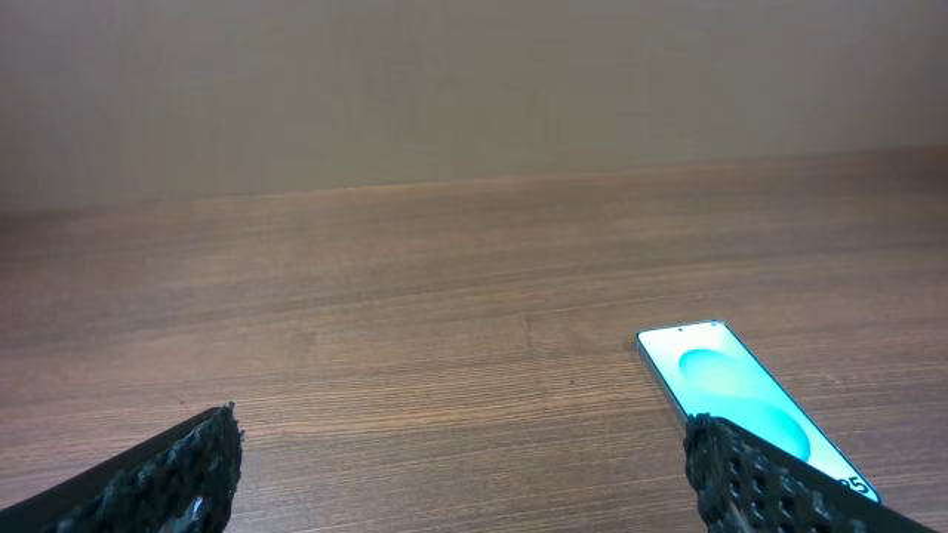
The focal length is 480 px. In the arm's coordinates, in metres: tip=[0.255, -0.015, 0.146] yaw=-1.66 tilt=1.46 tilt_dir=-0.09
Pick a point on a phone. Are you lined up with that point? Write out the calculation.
Phone: at (716, 379)
Going straight down, the gripper lands: below the picture
Offset right in the picture ≈ 0.148 m
Offset up in the picture ≈ 0.156 m
Picture right, in the arm's axes = (cos(yaw), sin(yaw)) = (cos(-1.66), sin(-1.66)) = (-0.089, -0.996)
Picture up, in the arm's axes = (-sin(yaw), cos(yaw)) = (0.996, -0.089)
Move = offset right × picture right + offset up × picture up = 0.148 × (-0.089, -0.996) + 0.156 × (0.996, -0.089) = (0.142, -0.161) m
New position = tip + move = (0.255, -0.015) + (0.142, -0.161) = (0.397, -0.176) m
Distance to move = √(0.142² + (-0.161)²) = 0.215 m
Lined up (within 0.02 m)? 0.215 ≥ 0.02, so no
